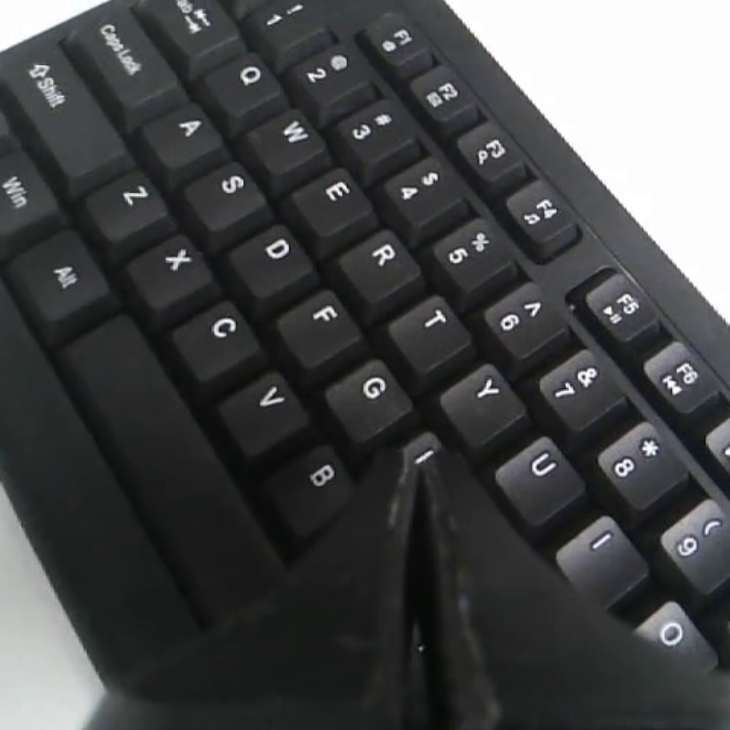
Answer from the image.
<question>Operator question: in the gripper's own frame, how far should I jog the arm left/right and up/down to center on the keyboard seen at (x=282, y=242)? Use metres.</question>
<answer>left: 0.029 and up: 0.035</answer>
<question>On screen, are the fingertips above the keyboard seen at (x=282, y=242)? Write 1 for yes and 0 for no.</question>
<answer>0</answer>
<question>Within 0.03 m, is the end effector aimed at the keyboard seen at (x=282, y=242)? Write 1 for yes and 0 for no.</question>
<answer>0</answer>
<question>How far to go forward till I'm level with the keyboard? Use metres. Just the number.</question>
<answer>0.062</answer>
